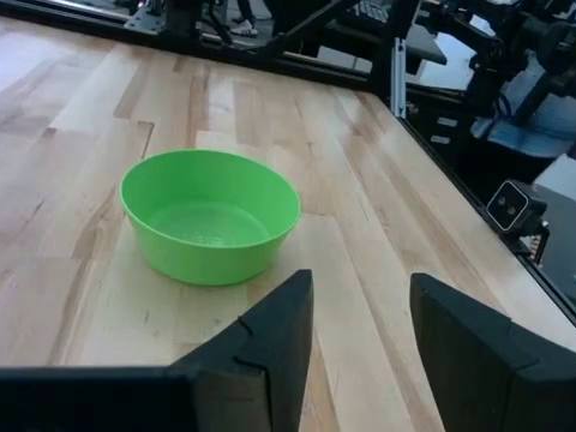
Depth-wise, the surface at (340, 291) exceeds the surface at (22, 358) by 0.085 metres.
Of the surface at (198, 48) and the surface at (263, 324), the one with the larger depth is the surface at (198, 48).
Of the surface at (287, 379) and the surface at (348, 101), the camera is closer to the surface at (287, 379).
The distance from the camera to the surface at (313, 262) is 0.303 metres.
The segment joining the surface at (263, 324) and the surface at (348, 101) has a length of 0.643 metres.
